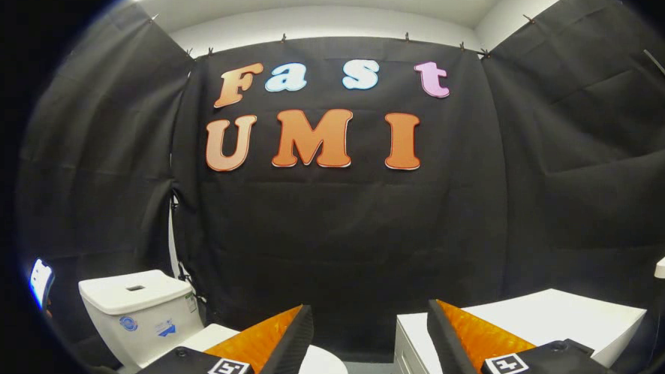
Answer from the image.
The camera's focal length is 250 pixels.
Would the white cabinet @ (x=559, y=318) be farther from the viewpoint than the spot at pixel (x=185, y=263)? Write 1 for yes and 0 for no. 0
